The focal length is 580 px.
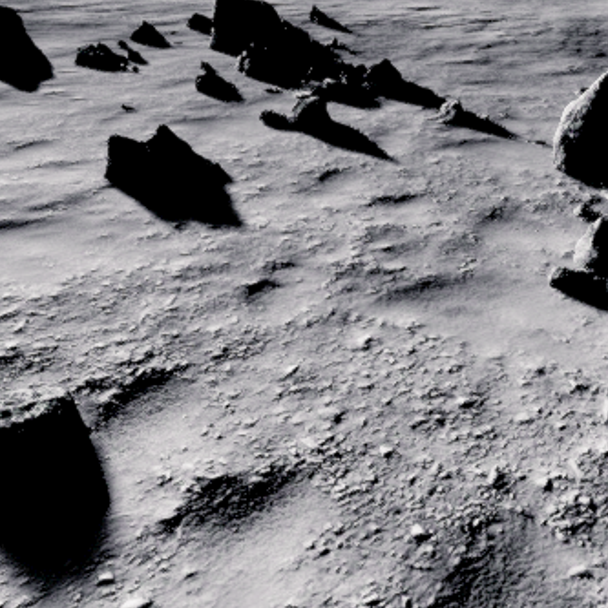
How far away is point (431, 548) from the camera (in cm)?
271

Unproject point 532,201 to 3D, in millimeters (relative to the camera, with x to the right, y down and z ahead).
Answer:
(2599, -1170, 6252)

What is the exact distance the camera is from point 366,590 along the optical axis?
257 cm

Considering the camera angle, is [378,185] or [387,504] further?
[378,185]

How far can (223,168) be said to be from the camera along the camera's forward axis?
7.28 metres

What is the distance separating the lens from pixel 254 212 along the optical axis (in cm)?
610

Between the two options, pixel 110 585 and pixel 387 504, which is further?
pixel 387 504

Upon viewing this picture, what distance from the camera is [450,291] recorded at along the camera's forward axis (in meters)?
4.64

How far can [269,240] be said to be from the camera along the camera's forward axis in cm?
552

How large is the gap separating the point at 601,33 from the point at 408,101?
32.2 ft

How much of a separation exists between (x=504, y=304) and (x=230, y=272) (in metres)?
2.25

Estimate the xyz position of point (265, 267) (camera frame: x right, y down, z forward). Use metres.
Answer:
(-0.30, -0.34, 5.05)

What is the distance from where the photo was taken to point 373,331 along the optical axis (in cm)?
419

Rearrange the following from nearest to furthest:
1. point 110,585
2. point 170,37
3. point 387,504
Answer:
point 110,585, point 387,504, point 170,37

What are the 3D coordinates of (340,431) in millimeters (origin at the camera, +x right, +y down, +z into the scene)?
(225, 688, 3371)

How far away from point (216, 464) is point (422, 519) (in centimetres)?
108

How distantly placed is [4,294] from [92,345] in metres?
1.10

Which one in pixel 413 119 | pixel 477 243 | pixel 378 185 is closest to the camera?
pixel 477 243

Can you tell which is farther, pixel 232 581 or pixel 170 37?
pixel 170 37

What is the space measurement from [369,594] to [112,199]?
5069 mm

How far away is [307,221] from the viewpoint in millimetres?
5881

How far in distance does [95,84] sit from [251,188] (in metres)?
6.19

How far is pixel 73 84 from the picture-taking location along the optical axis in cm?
1115
